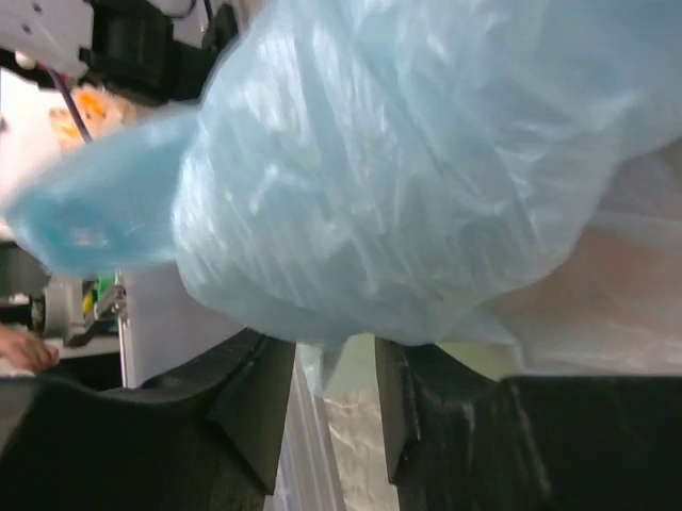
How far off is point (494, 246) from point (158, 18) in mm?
427

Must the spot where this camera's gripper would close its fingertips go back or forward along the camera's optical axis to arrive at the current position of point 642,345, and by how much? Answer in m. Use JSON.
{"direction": "forward", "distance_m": 0.030}

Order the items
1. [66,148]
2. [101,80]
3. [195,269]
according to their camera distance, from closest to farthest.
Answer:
[195,269] → [101,80] → [66,148]

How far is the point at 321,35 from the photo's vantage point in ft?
0.278

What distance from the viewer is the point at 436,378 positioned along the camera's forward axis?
0.077 m

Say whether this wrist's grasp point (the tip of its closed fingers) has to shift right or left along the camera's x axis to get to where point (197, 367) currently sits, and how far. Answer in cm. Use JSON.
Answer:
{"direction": "left", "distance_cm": 2.5}

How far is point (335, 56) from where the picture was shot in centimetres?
8.4

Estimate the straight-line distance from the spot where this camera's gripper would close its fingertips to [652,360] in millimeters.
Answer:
140

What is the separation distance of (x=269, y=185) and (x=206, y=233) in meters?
0.019

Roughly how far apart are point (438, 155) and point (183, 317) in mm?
542

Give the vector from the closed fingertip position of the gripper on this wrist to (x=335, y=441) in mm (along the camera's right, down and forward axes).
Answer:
(-6, 128, 176)

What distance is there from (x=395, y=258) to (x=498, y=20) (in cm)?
5.1

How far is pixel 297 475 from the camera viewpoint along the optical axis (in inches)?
14.12

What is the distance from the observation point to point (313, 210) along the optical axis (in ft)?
0.289

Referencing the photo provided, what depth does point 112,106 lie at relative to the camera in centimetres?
64.1

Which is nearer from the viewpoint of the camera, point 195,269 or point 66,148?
point 195,269

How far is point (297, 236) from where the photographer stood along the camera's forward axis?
0.295 ft

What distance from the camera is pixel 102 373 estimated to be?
3.035 ft

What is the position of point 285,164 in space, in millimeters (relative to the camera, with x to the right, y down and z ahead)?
(-14, -19, 88)

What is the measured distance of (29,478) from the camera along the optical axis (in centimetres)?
3.3

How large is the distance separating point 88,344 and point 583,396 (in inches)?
44.98

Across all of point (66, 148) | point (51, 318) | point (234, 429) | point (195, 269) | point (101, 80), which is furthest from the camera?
point (51, 318)

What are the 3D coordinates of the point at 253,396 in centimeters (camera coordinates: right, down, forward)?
(-2.0, 3.0, 8.9)

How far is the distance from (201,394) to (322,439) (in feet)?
0.985

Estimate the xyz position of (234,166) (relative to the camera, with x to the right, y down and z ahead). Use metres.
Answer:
(-0.025, -0.019, 0.092)

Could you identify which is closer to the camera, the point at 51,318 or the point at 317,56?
the point at 317,56

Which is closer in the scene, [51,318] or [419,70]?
[419,70]
